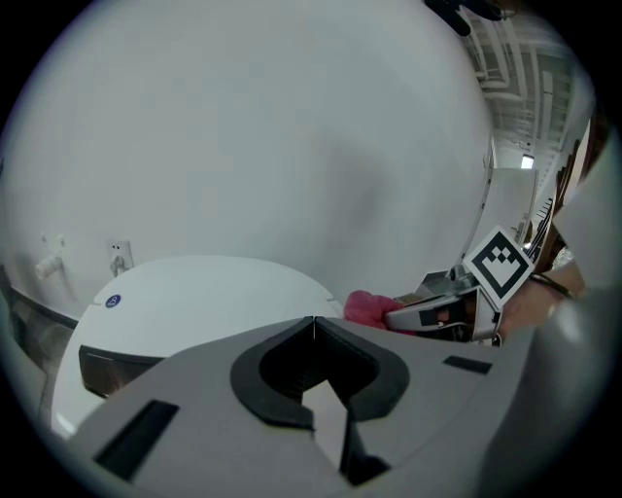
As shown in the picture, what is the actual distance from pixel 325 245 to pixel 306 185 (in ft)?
0.621

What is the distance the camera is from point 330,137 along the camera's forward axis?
317mm

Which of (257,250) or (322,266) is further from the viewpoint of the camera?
(322,266)

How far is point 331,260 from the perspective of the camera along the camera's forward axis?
1.609ft

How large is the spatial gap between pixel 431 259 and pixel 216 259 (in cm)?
122.7

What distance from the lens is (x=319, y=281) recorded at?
50.9 centimetres

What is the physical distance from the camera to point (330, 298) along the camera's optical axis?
236 millimetres

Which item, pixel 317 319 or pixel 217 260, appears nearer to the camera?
pixel 317 319

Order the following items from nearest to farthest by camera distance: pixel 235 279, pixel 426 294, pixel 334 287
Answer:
pixel 235 279 → pixel 334 287 → pixel 426 294

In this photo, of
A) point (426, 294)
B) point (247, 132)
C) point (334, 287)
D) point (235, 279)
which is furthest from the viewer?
point (426, 294)

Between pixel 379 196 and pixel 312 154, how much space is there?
0.272 metres

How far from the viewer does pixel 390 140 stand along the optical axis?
381mm

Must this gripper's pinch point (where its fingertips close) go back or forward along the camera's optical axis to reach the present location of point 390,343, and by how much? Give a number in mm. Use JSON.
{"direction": "back", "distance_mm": 48}

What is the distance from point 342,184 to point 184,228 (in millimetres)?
413

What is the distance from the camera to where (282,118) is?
25.7 cm

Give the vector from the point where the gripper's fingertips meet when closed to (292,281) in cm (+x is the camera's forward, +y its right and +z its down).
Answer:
(13.1, -4.3, 0.4)

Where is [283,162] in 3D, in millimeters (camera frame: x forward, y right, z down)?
(304, -68, -193)

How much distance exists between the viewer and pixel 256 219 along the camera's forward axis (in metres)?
0.334

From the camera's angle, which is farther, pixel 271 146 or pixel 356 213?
pixel 356 213

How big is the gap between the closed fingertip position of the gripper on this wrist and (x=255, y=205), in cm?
29.4

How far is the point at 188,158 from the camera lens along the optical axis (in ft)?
0.714

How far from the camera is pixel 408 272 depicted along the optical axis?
81.2 centimetres

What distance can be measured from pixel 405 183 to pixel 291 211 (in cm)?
45.8

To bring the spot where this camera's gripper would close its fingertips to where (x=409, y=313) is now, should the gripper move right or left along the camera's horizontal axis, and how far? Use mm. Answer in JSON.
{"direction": "right", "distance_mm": 112}

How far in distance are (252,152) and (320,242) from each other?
297 millimetres

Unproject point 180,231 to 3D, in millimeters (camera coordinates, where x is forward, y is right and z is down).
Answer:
(267, -303, -35)

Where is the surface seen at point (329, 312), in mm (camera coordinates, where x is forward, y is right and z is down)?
(199, 24, 93)
